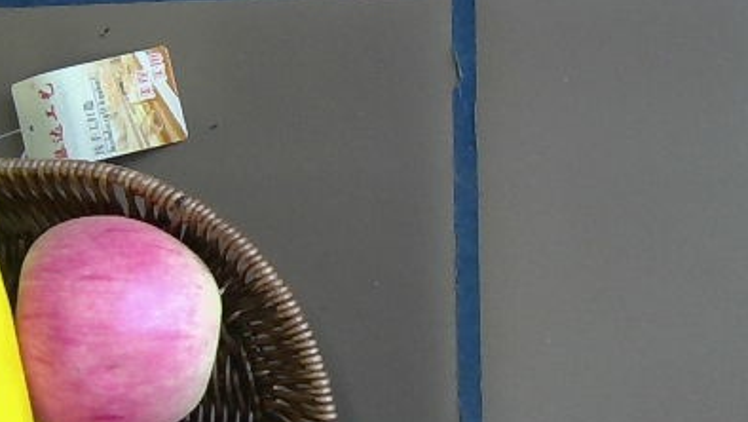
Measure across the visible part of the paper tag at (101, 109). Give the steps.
Physical size ≈ 7.2 cm
Opposite edges: (19, 129), (176, 92)
Size in the image = √((176 - 19)² + (129 - 92)²) = 161 px
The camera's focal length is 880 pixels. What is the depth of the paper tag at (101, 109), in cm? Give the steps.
Depth = focal length · physical size / size in the image = 880 · 7.2 / 161 = 39.4 cm
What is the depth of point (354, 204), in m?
0.372
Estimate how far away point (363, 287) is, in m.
0.373
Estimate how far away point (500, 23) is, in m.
0.362
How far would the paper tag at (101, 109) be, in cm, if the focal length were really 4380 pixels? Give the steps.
Depth = focal length · physical size / size in the image = 4380 · 7.2 / 161 = 195.9 cm
